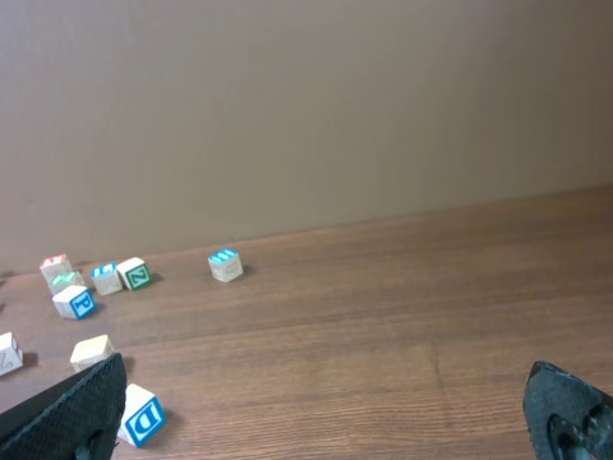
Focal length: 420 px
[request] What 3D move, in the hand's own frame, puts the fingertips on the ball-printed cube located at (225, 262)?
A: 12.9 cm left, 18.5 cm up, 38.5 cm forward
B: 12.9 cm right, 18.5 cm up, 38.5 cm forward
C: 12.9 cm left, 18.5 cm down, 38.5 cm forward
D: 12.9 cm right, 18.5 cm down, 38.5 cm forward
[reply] C
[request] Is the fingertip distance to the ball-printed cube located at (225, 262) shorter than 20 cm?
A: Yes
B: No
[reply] B
